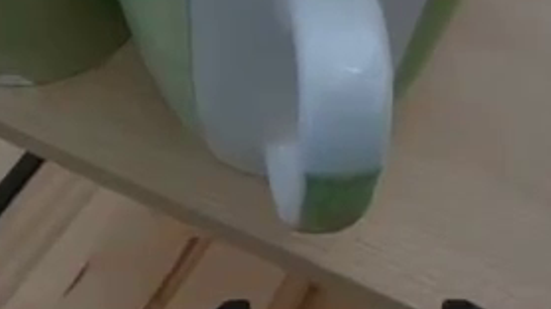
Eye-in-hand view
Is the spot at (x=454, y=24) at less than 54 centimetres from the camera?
yes

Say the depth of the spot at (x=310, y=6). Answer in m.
0.112 metres

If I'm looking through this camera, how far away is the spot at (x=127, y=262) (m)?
0.347 metres

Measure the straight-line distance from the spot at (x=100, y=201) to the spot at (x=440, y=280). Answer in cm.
23.8 centimetres

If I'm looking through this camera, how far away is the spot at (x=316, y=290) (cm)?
34.0 centimetres

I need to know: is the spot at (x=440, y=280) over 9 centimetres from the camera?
yes

